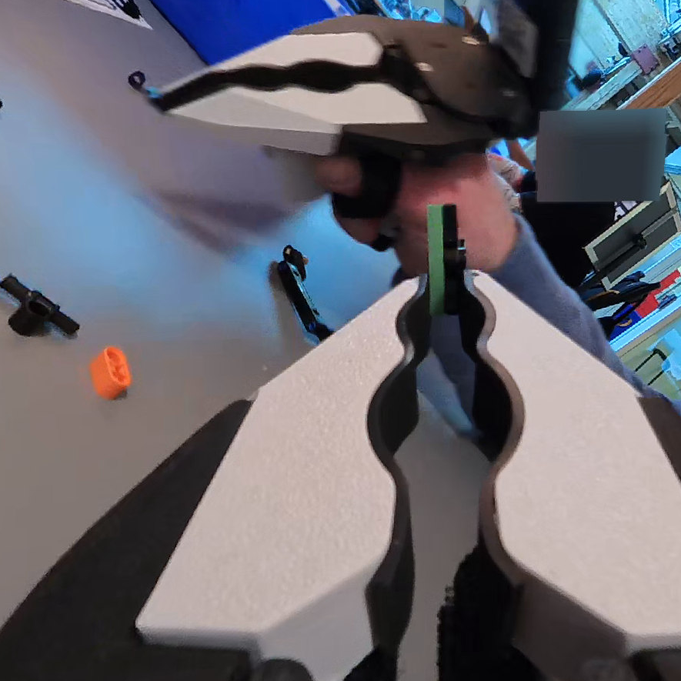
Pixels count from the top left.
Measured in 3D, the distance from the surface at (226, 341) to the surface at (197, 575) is 20.8 cm.
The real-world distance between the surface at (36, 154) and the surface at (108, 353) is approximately 10.2 cm.
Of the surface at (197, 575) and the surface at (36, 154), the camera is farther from the surface at (36, 154).
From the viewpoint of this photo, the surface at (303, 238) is 43.0 cm away.
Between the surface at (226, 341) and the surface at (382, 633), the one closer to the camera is the surface at (382, 633).
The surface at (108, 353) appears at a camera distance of 21.0 cm.
